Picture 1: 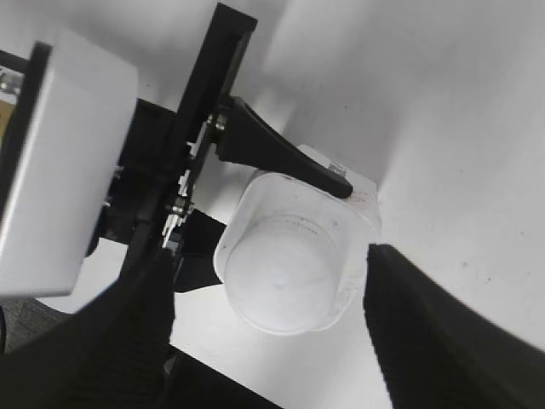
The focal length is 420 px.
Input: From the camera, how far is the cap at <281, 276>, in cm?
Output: roughly 13.9 cm
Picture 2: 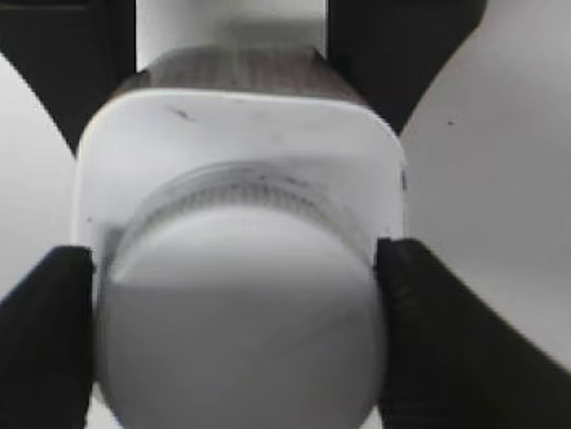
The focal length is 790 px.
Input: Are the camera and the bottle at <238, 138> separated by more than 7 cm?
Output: yes
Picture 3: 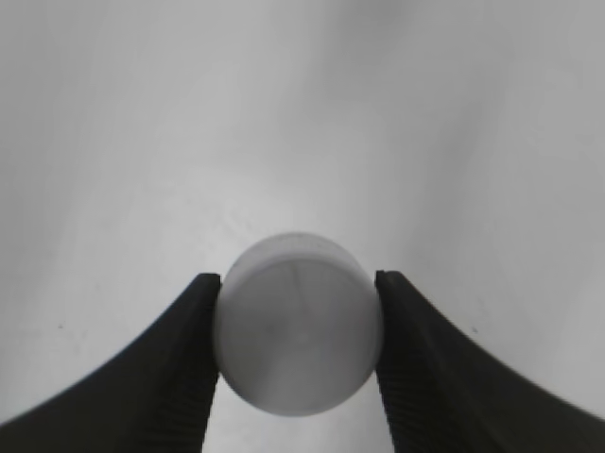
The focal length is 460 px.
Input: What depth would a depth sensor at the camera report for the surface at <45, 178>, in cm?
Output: roughly 28.5 cm
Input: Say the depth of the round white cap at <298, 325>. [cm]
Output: roughly 10.1 cm
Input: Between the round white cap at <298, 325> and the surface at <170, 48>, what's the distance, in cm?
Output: roughly 21.7 cm
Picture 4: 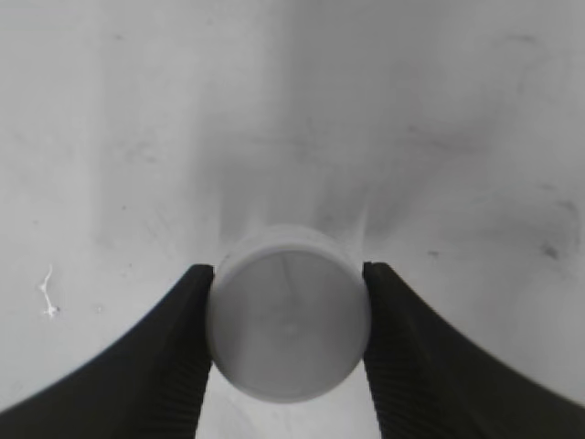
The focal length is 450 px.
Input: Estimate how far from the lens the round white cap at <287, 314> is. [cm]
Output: roughly 10.2 cm
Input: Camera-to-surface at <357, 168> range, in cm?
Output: roughly 12.8 cm
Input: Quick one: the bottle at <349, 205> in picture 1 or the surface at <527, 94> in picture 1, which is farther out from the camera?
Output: the surface at <527, 94> in picture 1
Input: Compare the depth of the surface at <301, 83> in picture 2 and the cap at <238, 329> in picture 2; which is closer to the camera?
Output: the cap at <238, 329> in picture 2
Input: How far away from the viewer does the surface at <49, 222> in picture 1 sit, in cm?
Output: roughly 11.0 cm
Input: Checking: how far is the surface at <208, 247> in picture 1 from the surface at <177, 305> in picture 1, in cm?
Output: roughly 11.7 cm
